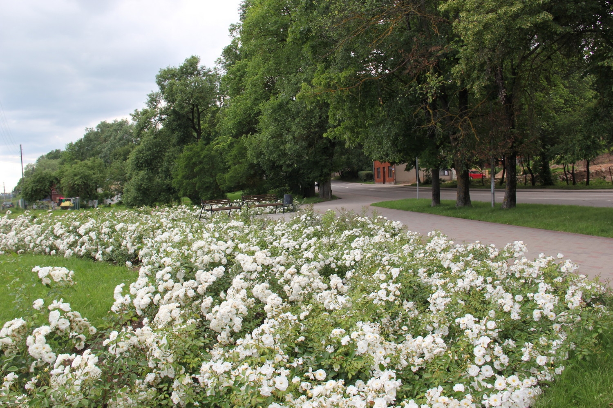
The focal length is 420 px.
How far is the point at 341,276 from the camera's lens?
5.32 m

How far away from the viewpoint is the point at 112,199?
5300cm

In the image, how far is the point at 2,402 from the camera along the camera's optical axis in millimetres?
2391

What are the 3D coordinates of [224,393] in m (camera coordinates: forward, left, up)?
(2.63, 0.51, -1.19)

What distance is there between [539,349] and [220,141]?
30873 mm

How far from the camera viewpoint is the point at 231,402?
2566 millimetres

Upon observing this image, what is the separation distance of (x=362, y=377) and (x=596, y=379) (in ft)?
5.29

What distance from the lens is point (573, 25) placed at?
10.9 meters

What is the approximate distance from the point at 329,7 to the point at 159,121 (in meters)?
26.3

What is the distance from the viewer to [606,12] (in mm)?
10695

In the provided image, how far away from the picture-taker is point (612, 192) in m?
24.3

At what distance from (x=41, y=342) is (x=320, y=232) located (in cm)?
523

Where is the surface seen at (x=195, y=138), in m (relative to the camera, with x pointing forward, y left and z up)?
(39.25, 10.42, 6.18)

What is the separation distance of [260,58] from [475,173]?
120 ft

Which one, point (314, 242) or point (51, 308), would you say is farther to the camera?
point (314, 242)

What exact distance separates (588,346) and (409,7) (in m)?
13.1

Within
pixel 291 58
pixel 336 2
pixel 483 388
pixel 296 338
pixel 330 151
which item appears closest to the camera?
pixel 483 388

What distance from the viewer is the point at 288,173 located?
3070cm

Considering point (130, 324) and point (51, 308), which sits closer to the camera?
point (51, 308)

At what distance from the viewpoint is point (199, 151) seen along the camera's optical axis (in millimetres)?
28516

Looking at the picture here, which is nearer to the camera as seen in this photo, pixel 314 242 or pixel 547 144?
pixel 314 242

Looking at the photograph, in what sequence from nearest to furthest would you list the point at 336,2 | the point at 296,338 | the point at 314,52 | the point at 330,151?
the point at 296,338 → the point at 336,2 → the point at 314,52 → the point at 330,151

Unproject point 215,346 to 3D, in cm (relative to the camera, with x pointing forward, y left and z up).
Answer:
(307, 66, -104)
